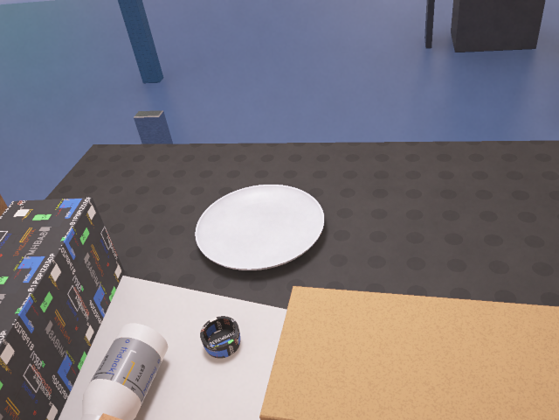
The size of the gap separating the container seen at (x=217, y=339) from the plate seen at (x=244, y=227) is 2.5 in.
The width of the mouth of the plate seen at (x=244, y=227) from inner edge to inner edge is 5.7 in.
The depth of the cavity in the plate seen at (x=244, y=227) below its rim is 0.5 in.
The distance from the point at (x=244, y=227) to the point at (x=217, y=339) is 6.3 in.
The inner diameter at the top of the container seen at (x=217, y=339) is 1.2 in.
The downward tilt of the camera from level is 38°.
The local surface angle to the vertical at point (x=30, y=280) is 90°.
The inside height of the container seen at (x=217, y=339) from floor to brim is 0.6 in.
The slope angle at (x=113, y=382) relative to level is 19°.
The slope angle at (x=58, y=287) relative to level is 90°.
